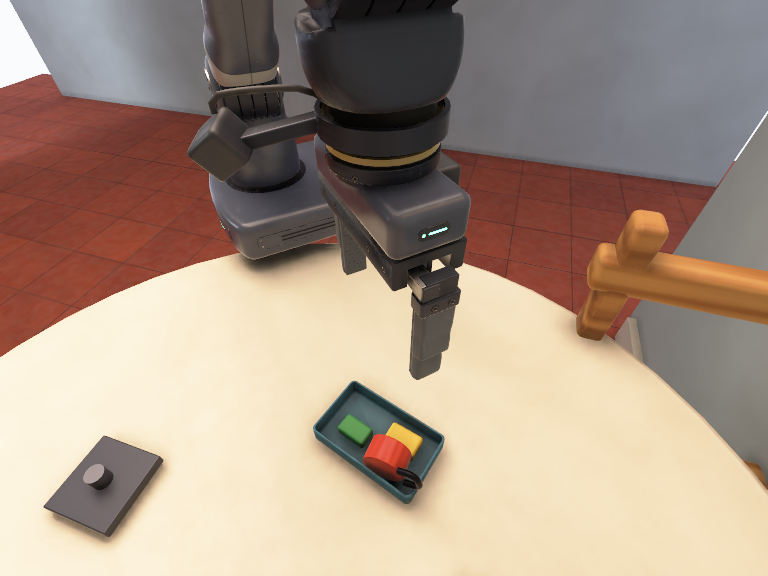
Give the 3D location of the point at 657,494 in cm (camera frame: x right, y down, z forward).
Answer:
(33.1, 25.0, 47.2)

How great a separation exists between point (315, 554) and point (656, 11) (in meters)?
2.67

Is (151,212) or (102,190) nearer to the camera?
(151,212)

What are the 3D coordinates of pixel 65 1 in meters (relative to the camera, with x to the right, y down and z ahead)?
(-2.373, -2.134, 2.907)

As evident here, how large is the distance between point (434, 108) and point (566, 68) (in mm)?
2551

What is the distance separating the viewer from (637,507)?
46.2 cm

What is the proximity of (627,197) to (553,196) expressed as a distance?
43.5 cm

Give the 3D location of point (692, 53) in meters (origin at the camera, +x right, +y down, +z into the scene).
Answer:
(1.589, -1.208, 2.010)

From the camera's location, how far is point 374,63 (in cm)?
16.3

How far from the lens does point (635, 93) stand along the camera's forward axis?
7.222ft

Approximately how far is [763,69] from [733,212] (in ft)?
5.30

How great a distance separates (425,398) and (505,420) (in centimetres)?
11.3

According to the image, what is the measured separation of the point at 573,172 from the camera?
8.300 ft

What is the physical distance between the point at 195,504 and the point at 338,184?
44.3cm

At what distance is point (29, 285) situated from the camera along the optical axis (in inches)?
71.38

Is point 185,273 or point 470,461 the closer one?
point 470,461

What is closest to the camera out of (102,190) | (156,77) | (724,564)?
(724,564)

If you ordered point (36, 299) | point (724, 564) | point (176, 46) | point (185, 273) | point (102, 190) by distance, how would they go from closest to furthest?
point (724, 564), point (185, 273), point (36, 299), point (102, 190), point (176, 46)

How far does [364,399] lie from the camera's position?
0.56m

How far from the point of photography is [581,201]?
90.19 inches

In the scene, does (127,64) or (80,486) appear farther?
(127,64)

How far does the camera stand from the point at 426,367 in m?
0.26

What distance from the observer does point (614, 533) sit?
17.44 inches
